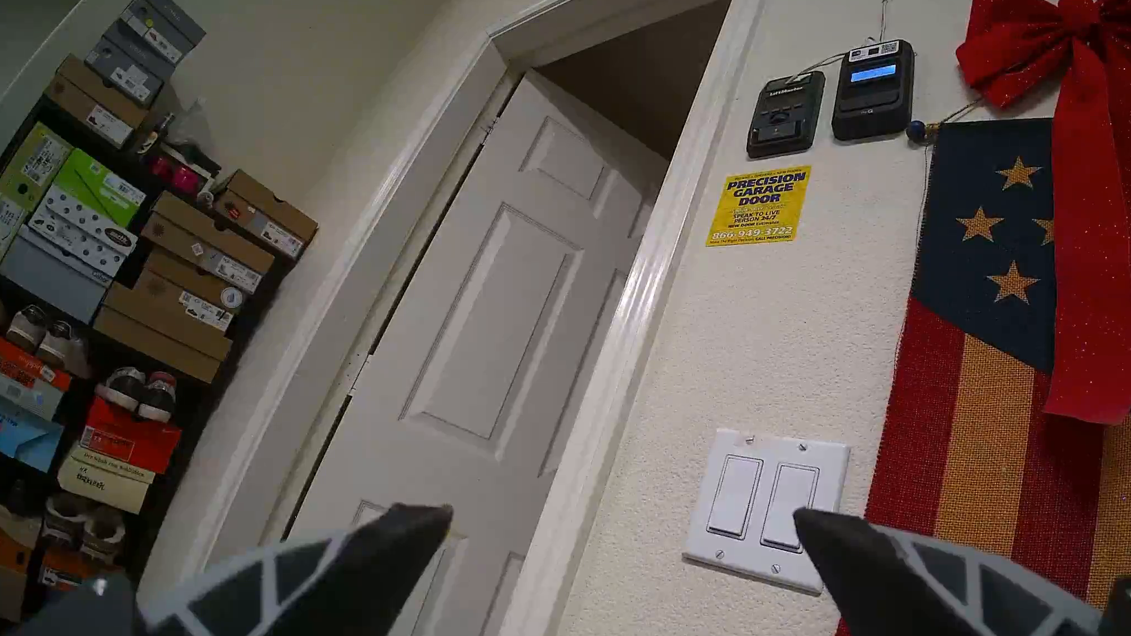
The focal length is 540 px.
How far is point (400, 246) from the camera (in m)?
1.22
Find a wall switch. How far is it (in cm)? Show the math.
Pixel: (758, 479)
Endpoints: (752, 575), (782, 437)
Size in the image = √((782 - 752)² + (575 - 437)²) = 141 px
Actual size ≈ 11.0 cm
Depth = focal length × actual size / size in the image = 540 × 11.0 / 141 = 42.1 cm
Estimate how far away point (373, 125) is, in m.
1.54
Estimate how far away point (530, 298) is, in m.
1.34
